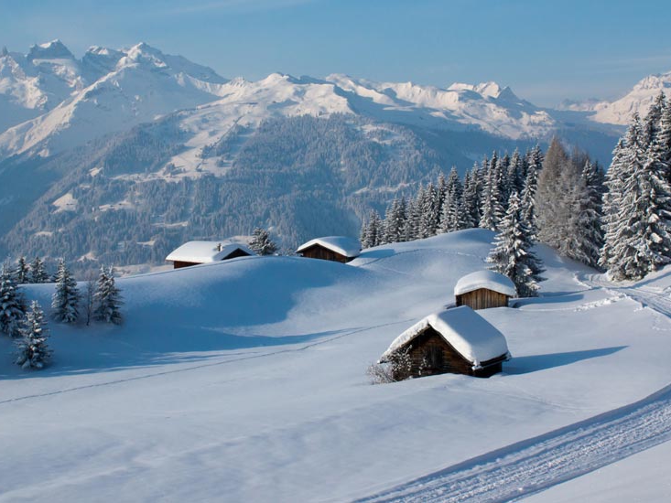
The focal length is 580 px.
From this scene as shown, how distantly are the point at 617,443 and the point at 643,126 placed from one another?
42.7m

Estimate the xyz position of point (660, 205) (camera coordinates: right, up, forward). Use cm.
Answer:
(2634, 375, 4699)

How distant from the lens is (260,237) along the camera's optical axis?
74039 mm

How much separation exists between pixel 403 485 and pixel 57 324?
3382 cm

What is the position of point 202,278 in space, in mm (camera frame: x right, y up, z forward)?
(-11446, -2330, 50171)

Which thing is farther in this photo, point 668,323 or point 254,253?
point 254,253

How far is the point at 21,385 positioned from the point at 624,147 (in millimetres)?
49814

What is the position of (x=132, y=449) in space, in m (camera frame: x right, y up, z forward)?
(-5.33, -5.20, 15.26)

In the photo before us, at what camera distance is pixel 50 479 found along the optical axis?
13002 millimetres

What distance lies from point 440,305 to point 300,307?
1153cm

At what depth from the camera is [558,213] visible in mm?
61531

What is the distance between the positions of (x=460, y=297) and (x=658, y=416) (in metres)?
25.9

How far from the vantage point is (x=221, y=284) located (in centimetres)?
4951

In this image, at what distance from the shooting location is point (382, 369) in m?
24.2

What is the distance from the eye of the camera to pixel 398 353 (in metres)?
23.8

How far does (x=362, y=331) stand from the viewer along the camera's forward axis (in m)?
40.6

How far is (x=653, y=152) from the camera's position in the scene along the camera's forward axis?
4640 cm

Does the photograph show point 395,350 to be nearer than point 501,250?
Yes

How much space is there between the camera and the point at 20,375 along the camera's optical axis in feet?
106

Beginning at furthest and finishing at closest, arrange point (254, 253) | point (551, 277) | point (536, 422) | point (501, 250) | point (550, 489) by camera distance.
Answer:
point (254, 253) → point (551, 277) → point (501, 250) → point (536, 422) → point (550, 489)

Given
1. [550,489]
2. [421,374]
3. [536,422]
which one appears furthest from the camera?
[421,374]

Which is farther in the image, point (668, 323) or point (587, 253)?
point (587, 253)

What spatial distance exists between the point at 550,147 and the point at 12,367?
59.2m
